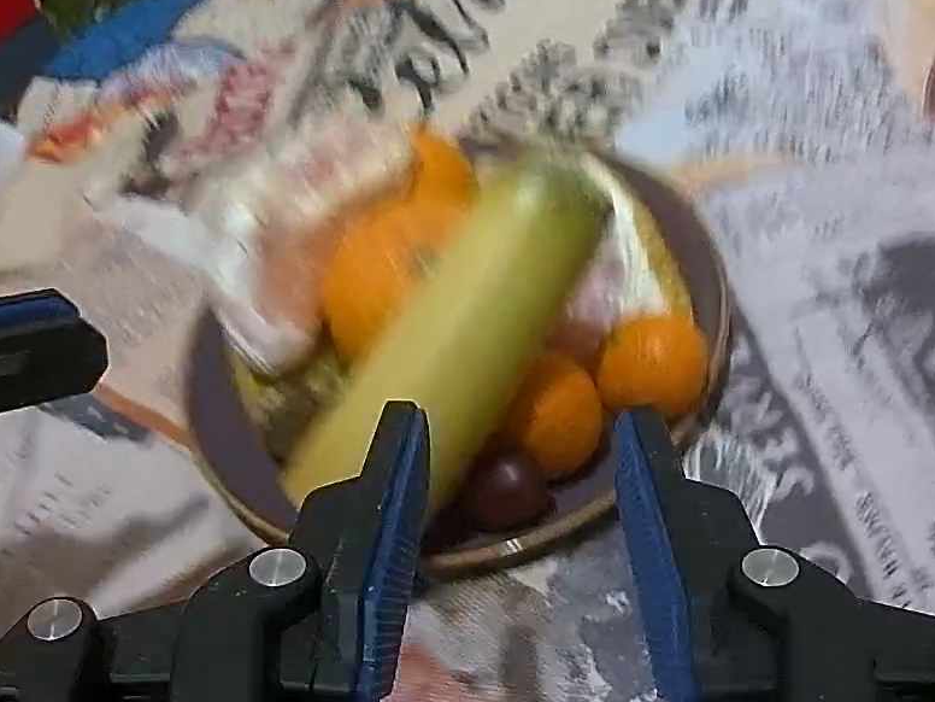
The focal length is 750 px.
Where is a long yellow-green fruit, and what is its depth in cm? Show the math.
Location: (478, 321)
Opposite edges: (402, 310), (515, 390)
Apparent size = √((515 − 402)² + (390 − 310)²) = 138 px
True size ≈ 3.4 cm
Depth = focal length × true size / apparent size = 750 × 3.4 / 138 = 18.5 cm
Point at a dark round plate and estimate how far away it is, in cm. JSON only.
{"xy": [237, 462], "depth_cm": 22.4}
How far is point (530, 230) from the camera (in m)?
0.184
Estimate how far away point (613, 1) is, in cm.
46.5
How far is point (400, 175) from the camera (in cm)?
25.4
